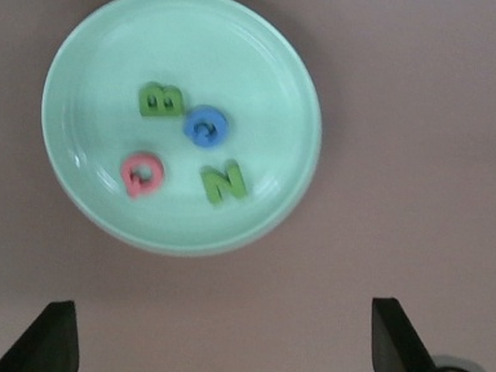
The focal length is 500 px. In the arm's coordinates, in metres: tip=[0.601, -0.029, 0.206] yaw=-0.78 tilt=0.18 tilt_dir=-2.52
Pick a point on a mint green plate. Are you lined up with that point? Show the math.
Mint green plate: at (88, 45)
Where the gripper would land: (248, 122)
Offset right in the picture ≈ -0.109 m
Offset up in the picture ≈ 0.059 m
Picture right, in the arm's axes = (cos(yaw), sin(yaw)) = (cos(-0.78), sin(-0.78)) = (0.711, -0.703)
Picture up, in the arm's axes = (-sin(yaw), cos(yaw)) = (0.703, 0.711)
Move = offset right × picture right + offset up × picture up = -0.109 × (0.711, -0.703) + 0.059 × (0.703, 0.711) = (-0.036, 0.119) m
Goal = tip + move = (0.601, -0.029) + (-0.036, 0.119) = (0.565, 0.090) m
Distance to move = √((-0.036)² + 0.119²) = 0.124 m
Lined up (within 0.02 m)? 0.124 ≥ 0.02, so no
